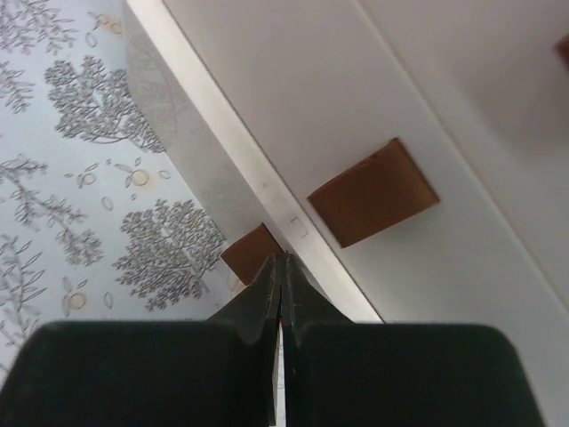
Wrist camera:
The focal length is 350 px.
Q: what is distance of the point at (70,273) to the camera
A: About 17.6 centimetres.
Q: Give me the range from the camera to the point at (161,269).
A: Somewhere near 19.2 centimetres.
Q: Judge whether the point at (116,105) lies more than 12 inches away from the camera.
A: No.
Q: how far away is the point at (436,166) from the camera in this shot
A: 8.7 centimetres.
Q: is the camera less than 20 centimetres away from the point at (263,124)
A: Yes.
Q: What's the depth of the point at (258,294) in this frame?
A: It's 9.8 centimetres away.
